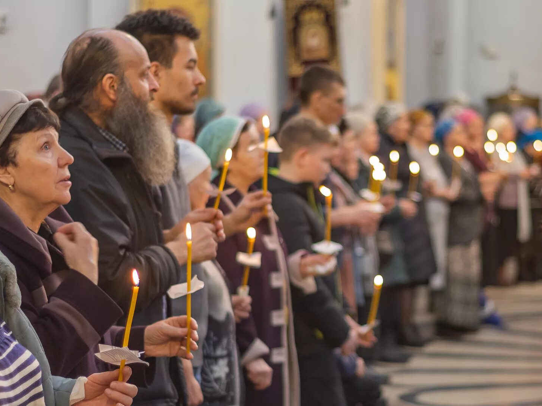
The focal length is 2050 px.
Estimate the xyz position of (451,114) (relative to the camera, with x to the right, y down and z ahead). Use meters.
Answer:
(2.02, -0.99, 22.96)

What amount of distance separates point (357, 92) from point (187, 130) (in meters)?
13.0

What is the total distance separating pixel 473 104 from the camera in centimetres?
3795

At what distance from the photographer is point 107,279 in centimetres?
629

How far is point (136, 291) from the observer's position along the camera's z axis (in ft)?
15.0

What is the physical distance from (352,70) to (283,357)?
17.9m

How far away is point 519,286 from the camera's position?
25.0 m

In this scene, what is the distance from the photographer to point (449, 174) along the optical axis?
18.5m

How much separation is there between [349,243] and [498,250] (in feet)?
31.8

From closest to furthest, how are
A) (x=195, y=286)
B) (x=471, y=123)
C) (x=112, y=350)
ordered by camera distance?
(x=112, y=350)
(x=195, y=286)
(x=471, y=123)

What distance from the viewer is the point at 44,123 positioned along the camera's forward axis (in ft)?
17.5

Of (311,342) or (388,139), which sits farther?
(388,139)

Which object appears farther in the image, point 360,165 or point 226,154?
point 360,165

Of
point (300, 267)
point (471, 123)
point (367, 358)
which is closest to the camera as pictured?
point (300, 267)

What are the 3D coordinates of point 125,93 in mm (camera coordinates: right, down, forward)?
(-483, -363, 6799)

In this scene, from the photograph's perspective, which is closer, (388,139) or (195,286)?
(195,286)

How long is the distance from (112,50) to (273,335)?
2.56 metres

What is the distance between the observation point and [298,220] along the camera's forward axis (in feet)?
33.2

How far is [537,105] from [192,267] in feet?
98.3

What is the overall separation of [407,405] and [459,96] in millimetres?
20091

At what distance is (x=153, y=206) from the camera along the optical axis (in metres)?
6.81

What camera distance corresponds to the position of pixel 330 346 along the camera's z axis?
10.1 metres

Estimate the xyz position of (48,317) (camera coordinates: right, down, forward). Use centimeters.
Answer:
(-56, 29, 513)
